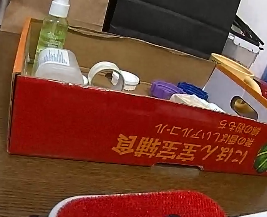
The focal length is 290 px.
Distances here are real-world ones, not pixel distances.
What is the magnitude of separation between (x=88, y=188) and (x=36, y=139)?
56 millimetres

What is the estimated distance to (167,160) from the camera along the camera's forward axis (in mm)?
267

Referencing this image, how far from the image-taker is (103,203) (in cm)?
15.0

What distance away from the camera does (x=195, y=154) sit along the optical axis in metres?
0.27

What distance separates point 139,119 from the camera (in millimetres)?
232

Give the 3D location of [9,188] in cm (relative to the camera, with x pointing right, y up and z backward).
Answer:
(-8.8, -5.6, -18.5)

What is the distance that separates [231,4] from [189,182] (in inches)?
18.09

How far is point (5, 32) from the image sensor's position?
0.54 metres

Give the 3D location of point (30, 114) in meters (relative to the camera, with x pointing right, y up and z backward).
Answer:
(-0.075, -0.003, -0.202)

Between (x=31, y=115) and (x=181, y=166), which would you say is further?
(x=181, y=166)

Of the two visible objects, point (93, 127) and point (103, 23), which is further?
point (103, 23)

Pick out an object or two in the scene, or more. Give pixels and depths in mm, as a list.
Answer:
- spray bottle (52, 25): 324 mm
- red cardboard box (126, 140): 240 mm

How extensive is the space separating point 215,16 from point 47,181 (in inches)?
20.29

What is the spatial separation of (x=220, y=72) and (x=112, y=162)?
1.033ft

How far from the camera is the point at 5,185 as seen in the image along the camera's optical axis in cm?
18.6

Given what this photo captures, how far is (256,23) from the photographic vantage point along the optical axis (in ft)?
2.40

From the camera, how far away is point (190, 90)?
464 mm

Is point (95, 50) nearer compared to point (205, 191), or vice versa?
point (205, 191)
